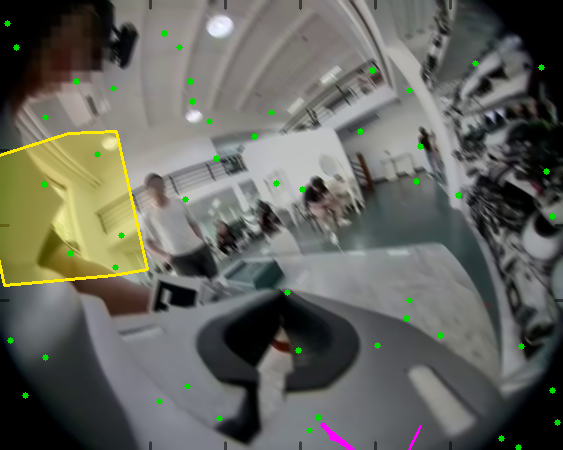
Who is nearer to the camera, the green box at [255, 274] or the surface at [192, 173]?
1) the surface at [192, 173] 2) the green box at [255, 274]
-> 2)
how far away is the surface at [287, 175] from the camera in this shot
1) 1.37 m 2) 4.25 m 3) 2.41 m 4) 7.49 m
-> 2)
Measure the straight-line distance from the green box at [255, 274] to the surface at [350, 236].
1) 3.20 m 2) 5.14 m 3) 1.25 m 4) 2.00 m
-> 4)
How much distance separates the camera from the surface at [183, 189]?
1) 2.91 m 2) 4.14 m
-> 2)
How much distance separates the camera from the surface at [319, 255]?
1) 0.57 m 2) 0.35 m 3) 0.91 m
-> 1)
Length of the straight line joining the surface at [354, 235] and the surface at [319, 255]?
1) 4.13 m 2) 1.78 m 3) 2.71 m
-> 2)
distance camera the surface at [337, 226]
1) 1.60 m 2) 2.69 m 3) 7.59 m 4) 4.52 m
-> 2)
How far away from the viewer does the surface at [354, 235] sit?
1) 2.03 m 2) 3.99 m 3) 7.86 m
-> 1)
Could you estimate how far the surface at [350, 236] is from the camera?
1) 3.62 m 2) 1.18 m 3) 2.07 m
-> 3)
